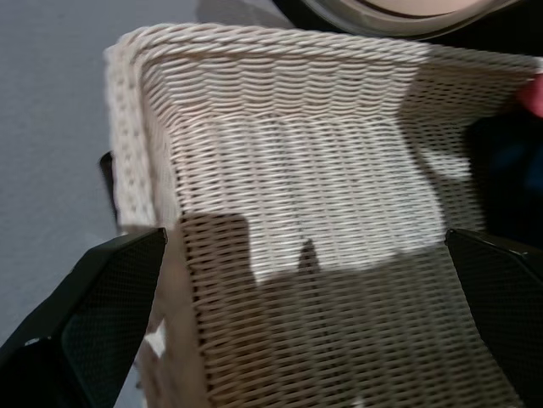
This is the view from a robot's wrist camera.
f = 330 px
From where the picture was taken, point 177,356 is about 16.3cm away.
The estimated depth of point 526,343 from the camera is 7.5cm.
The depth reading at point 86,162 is 54.7cm.
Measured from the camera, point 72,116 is 56.0cm away.
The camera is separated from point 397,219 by 26.2cm.
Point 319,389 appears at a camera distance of 21.2cm.
